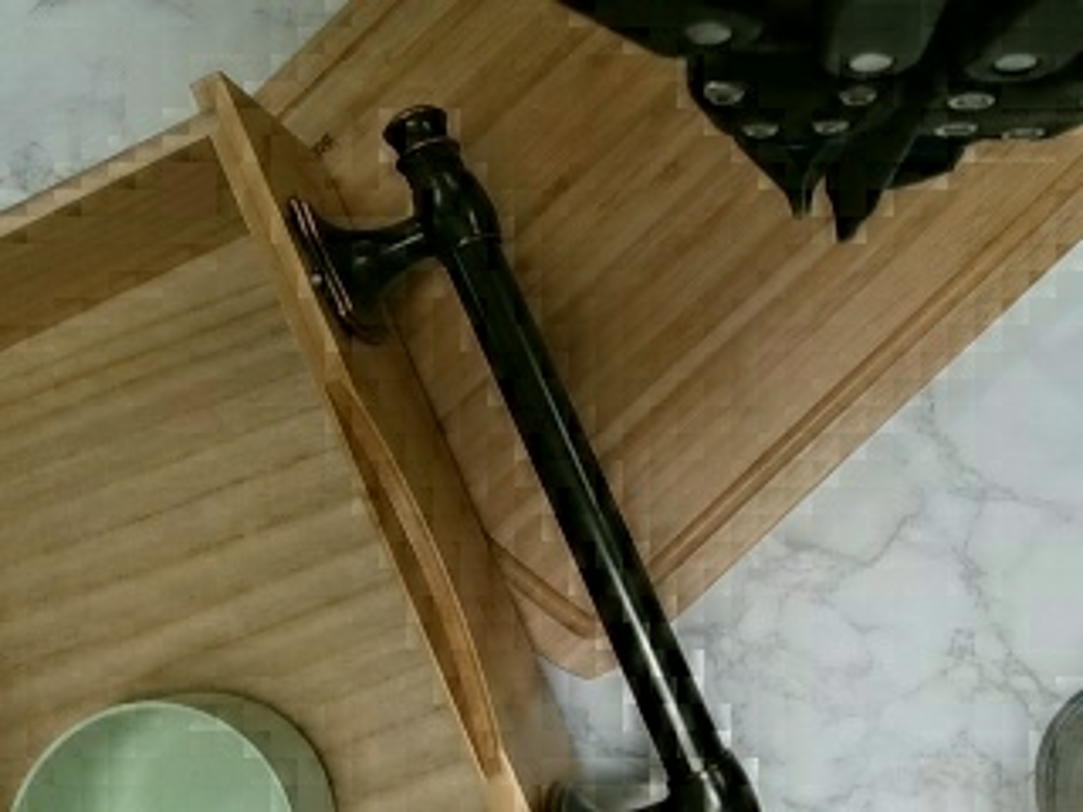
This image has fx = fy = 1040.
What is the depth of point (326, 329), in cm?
35.1
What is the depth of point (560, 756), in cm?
39.5
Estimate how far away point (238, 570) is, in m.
0.435
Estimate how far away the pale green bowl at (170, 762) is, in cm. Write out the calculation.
Real span ~ 10.5 cm
Edge pixels: (42, 751), (316, 751)
Span in the image = 316 - 42 = 274 px
Depth = focal length * real span / span in the image = 1040 * 10.5 / 274 = 39.9 cm
